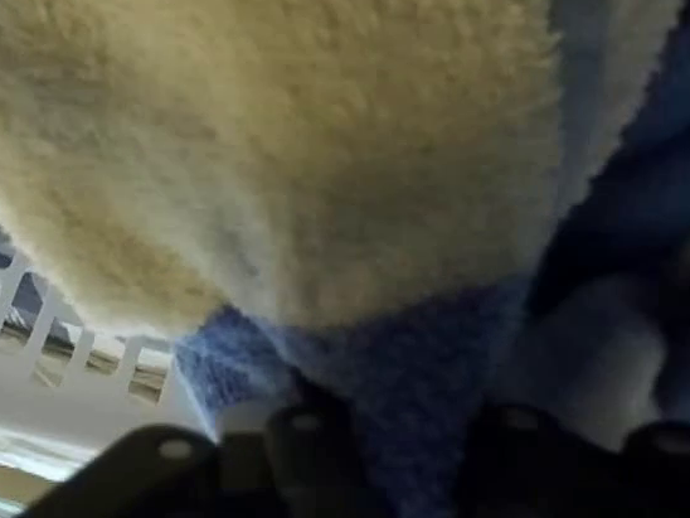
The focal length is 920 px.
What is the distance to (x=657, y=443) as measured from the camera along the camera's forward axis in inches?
5.06

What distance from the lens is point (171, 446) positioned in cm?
11.7

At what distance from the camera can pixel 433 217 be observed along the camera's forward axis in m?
0.129

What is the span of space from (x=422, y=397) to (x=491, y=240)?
0.025 m

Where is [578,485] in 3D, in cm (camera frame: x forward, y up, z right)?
(11.2, -2.6, 2.6)

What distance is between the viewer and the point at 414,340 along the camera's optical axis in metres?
0.135

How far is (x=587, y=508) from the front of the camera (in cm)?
10.6

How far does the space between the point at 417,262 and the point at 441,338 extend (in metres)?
0.012

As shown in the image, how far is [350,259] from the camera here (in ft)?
0.426

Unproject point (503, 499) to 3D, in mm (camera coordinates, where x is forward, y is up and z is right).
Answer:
(126, -32, 20)

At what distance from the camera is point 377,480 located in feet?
0.450

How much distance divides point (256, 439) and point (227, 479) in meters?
0.011

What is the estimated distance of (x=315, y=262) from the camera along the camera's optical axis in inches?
5.11

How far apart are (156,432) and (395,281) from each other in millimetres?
39

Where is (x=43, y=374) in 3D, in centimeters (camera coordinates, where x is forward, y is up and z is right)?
(55.5, -7.3, -18.8)

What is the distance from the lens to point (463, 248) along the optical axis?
13.1 centimetres
